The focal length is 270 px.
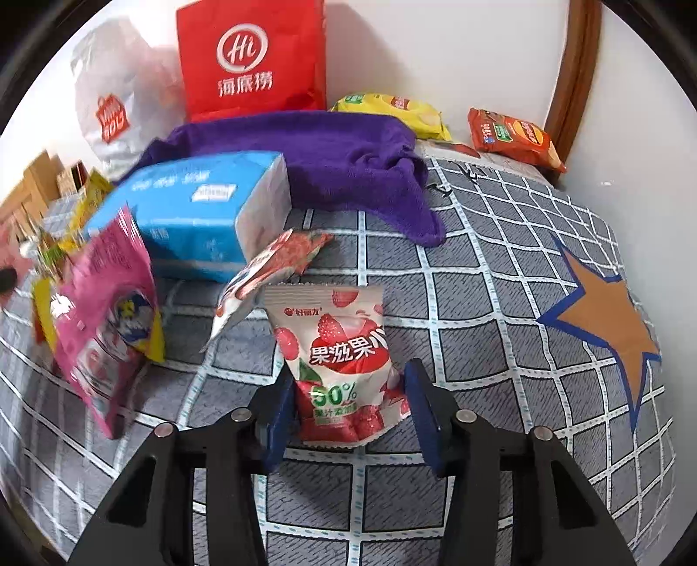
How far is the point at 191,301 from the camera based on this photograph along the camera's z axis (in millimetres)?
154

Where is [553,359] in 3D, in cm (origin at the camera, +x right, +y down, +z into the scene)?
(12.9, 4.1, 13.4)

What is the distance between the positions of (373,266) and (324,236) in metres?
0.038

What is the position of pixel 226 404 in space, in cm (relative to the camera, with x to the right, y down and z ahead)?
(-6.3, 5.3, 11.4)

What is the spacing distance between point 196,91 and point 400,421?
51.6cm

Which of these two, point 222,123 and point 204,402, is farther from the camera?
point 222,123

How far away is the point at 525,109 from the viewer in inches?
14.46

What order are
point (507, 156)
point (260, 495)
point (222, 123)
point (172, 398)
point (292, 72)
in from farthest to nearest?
point (507, 156), point (222, 123), point (292, 72), point (172, 398), point (260, 495)

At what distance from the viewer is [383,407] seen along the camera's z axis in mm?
106

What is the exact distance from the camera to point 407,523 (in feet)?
0.279

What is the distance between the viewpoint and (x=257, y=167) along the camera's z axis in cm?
15.0

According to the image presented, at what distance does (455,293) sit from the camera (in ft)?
0.539

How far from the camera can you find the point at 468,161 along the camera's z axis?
31.6 cm

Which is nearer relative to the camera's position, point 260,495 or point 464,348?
point 260,495

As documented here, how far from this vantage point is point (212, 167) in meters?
0.149

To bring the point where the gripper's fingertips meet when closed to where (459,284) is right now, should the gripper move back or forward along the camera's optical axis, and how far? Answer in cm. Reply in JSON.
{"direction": "forward", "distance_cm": 3.9}

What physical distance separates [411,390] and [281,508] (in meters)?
0.079

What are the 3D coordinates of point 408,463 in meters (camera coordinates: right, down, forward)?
(0.024, 0.074, 0.101)

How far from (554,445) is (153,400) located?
0.582 feet

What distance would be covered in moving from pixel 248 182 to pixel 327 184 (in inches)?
2.91

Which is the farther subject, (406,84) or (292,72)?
(406,84)

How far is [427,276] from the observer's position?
17.2cm

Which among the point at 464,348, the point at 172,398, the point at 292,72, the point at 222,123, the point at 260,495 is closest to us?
the point at 260,495

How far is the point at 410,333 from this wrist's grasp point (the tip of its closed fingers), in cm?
3.9

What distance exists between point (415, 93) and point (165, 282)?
1.644 ft

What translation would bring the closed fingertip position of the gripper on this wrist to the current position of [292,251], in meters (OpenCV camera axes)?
(-0.035, -0.061, 0.014)

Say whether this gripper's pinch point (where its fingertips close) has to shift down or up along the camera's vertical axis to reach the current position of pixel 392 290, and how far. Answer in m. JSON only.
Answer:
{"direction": "up", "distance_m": 0.040}
